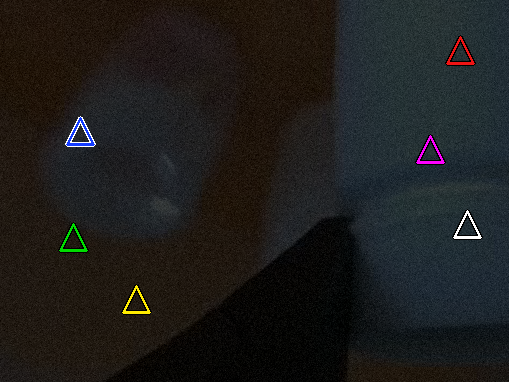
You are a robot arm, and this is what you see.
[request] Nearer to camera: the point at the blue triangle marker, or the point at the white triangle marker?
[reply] the point at the white triangle marker
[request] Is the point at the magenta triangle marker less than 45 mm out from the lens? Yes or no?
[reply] no
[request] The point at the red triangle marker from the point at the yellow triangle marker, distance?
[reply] 204 mm
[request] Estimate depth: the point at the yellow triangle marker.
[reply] 278 mm
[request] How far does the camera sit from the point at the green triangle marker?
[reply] 265 mm
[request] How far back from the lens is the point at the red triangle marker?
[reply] 96 mm
